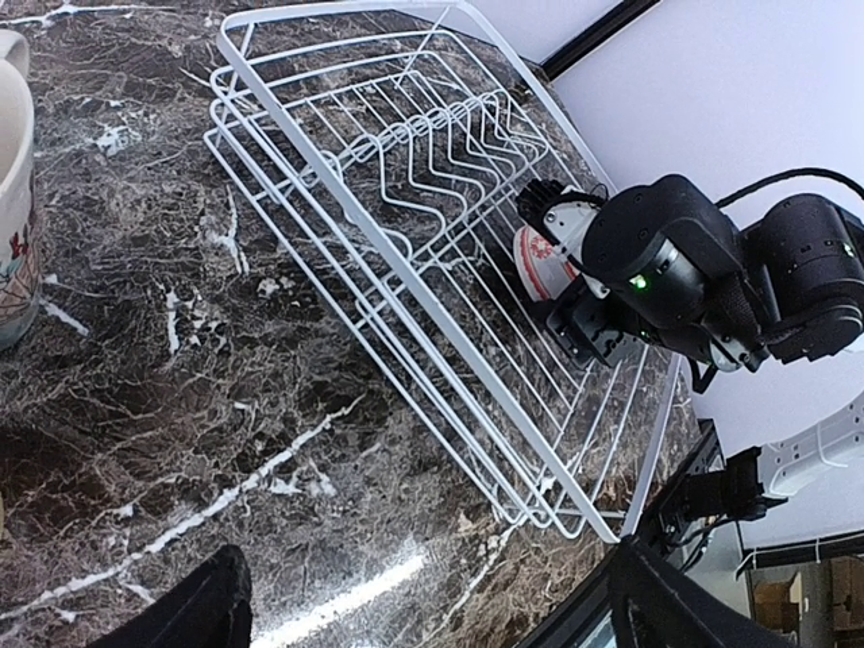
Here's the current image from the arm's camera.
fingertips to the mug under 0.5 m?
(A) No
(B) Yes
B
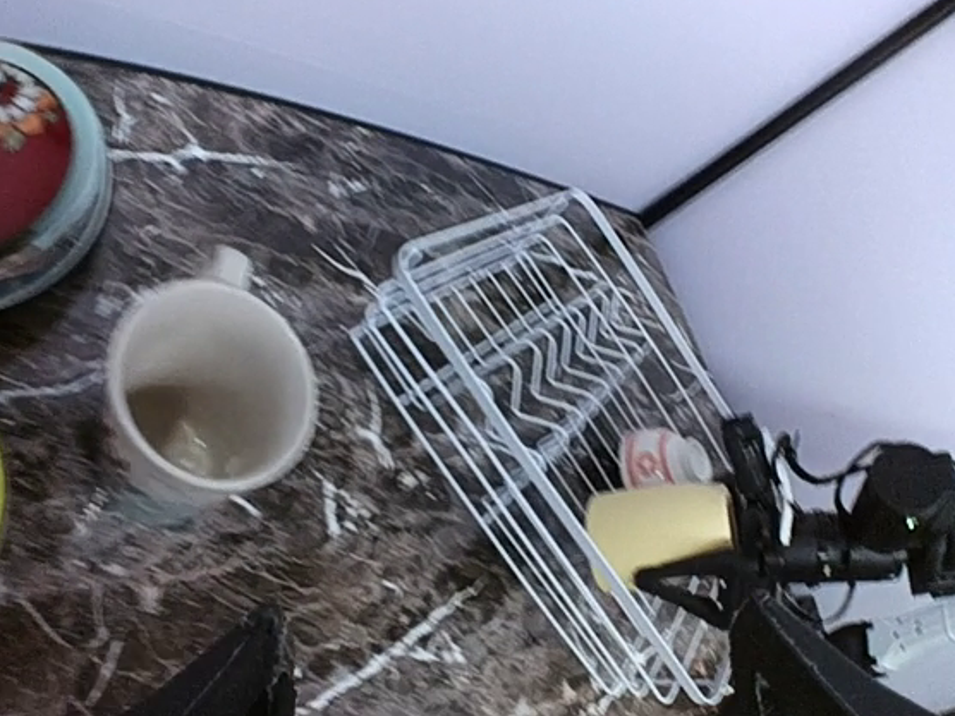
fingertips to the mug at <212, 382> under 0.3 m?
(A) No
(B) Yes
B
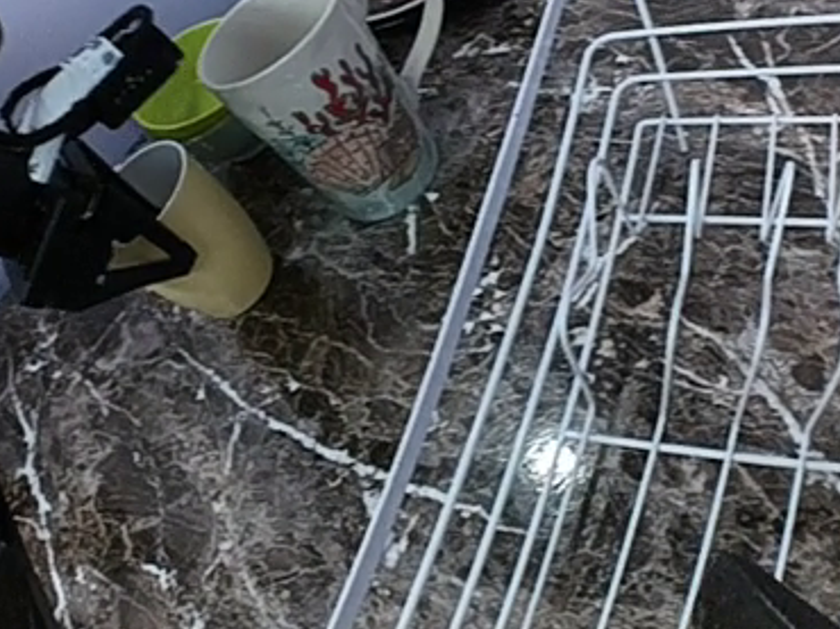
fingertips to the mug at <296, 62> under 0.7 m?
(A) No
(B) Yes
B
